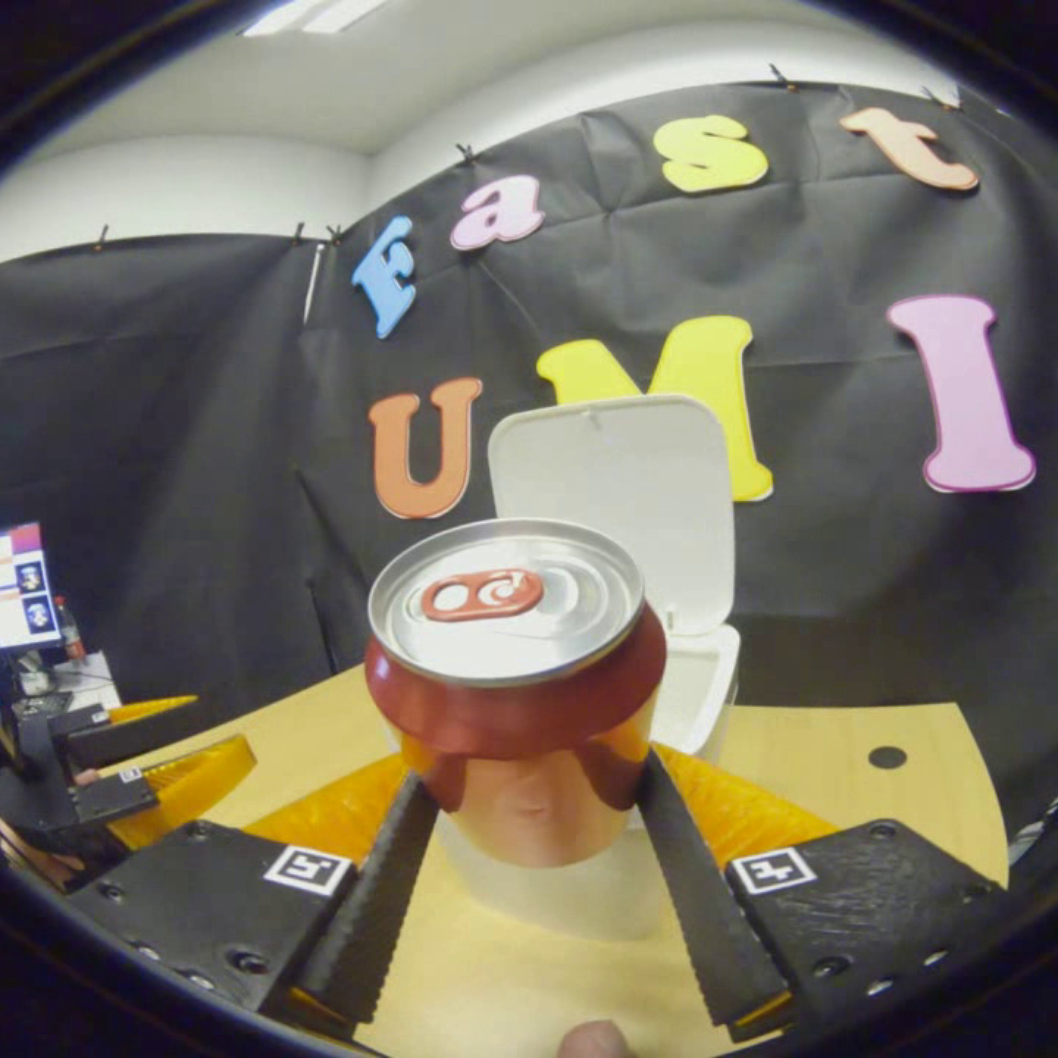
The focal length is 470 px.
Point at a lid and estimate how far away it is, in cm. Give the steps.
Location: (512, 592)
Edge pixels: (371, 620), (641, 584)
Span in pixels = √((641 − 371)² + (620 − 584)²) = 272 px
Physical span ≈ 5.2 cm
Depth = focal length × physical span ÷ span in pixels = 470 × 5.2 ÷ 272 = 9.0 cm
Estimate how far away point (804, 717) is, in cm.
55.0
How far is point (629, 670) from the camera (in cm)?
8.5
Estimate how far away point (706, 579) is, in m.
0.312
